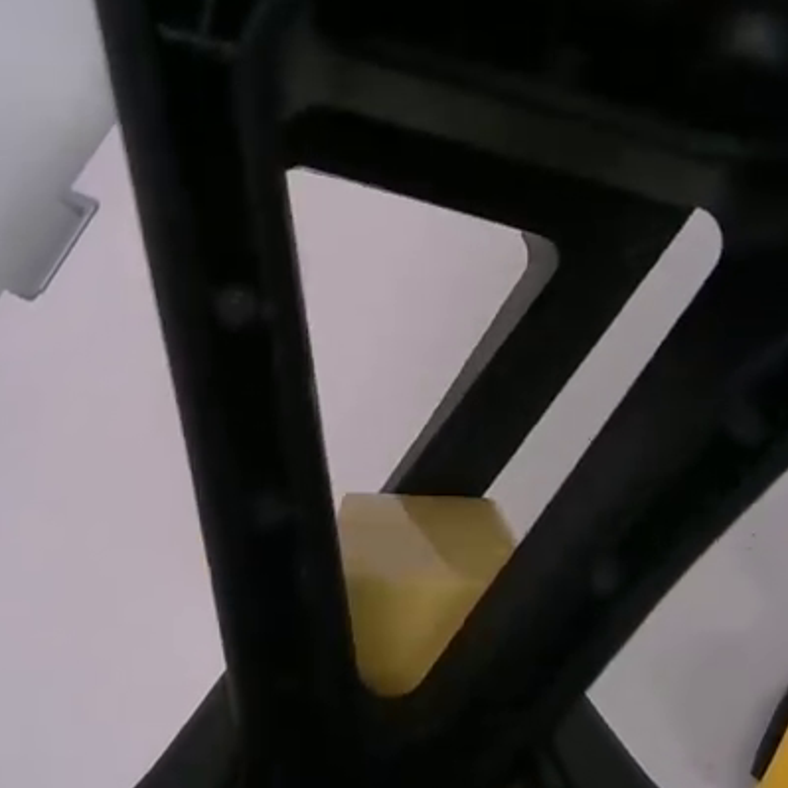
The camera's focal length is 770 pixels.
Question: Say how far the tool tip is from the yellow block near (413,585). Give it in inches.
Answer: About 1.3 inches.

